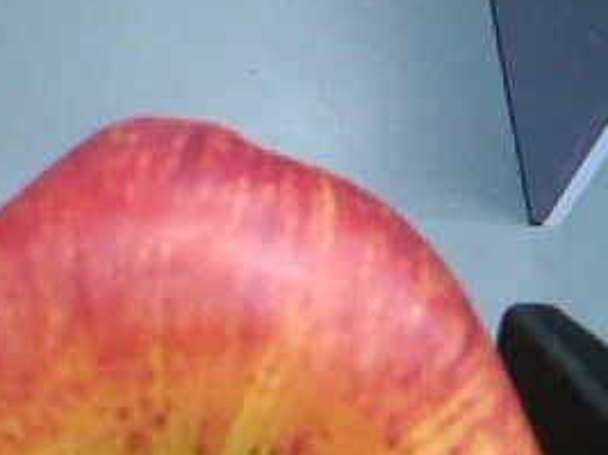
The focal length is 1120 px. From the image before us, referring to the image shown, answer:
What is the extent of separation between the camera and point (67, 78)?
49.67 inches

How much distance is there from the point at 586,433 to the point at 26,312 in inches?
2.03

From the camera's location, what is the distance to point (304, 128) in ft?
4.12

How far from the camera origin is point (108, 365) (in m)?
0.09

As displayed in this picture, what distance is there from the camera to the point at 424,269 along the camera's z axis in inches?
4.12

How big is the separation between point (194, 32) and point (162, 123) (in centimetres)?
121.1

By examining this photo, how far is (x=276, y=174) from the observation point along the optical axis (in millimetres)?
105

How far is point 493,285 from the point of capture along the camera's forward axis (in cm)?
119.6

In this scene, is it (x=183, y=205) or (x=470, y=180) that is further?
(x=470, y=180)

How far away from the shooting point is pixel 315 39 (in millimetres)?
1308

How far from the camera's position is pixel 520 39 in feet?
4.07

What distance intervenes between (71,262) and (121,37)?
1.23m

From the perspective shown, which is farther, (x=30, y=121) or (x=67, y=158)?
(x=30, y=121)

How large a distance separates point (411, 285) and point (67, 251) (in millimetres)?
30

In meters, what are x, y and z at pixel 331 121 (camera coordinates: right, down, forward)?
(0.030, -0.118, 1.263)

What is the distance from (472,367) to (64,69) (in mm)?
1217

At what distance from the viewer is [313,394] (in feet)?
0.31

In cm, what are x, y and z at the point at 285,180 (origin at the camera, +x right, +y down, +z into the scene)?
(-0.2, -0.4, 10.5)

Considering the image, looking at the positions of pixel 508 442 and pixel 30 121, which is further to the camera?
pixel 30 121

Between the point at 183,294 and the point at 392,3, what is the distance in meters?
1.28

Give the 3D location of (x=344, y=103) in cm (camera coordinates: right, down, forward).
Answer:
(4.6, -14.0, 127.4)
